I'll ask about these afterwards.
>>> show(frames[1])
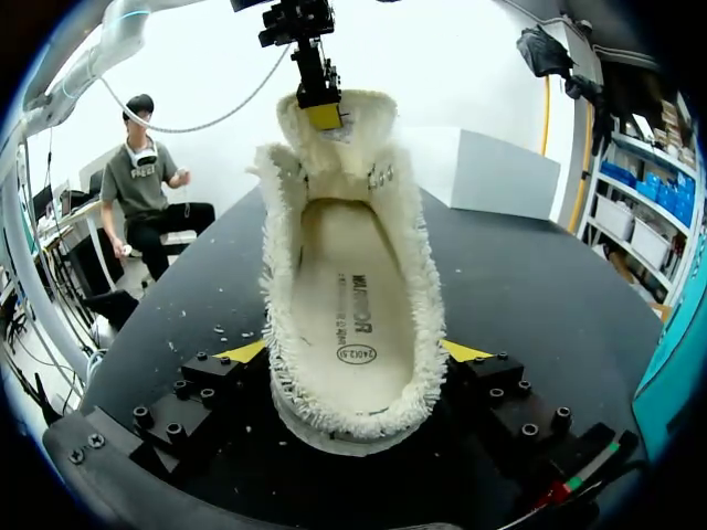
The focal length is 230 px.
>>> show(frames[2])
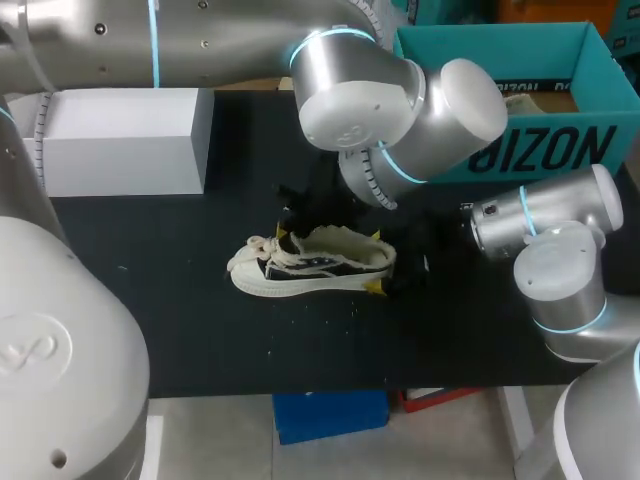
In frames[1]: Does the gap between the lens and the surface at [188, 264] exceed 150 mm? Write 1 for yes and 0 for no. 1
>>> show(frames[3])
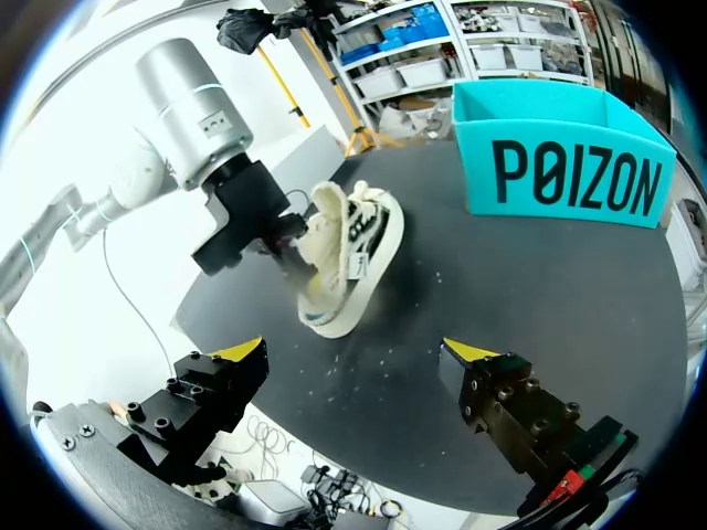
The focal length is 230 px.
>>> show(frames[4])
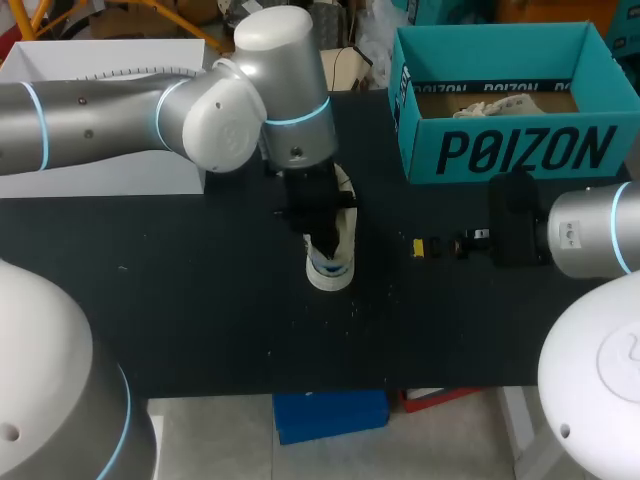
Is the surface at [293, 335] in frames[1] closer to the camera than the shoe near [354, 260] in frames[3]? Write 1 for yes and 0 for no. 1
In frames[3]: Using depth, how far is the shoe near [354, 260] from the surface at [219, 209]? 173 mm
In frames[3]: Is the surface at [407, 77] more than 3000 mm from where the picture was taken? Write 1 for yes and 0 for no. 0
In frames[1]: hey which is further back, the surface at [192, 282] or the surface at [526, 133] the surface at [526, 133]
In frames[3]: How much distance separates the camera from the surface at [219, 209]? 191 mm
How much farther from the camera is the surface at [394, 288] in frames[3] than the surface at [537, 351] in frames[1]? 199 mm
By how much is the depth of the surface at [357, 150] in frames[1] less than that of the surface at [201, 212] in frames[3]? 1165 mm
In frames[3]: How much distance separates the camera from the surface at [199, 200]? 1304 mm
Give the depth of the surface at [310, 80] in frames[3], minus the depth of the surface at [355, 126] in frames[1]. 1529 mm
